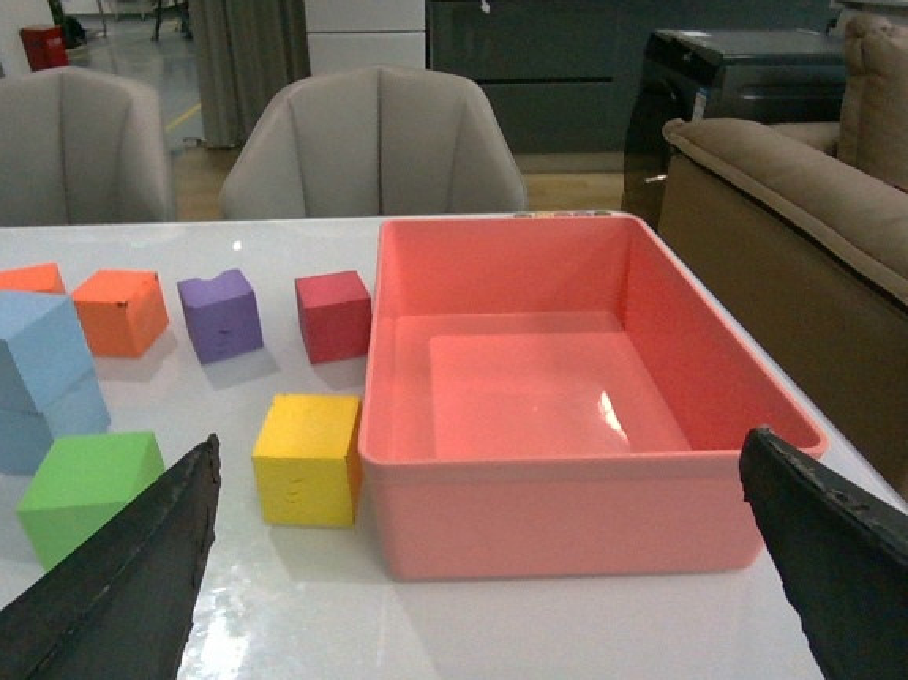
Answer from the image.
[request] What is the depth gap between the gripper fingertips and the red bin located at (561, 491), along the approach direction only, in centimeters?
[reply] 16.1 centimeters
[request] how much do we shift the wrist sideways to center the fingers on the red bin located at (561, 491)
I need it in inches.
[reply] 2.9 inches to the right
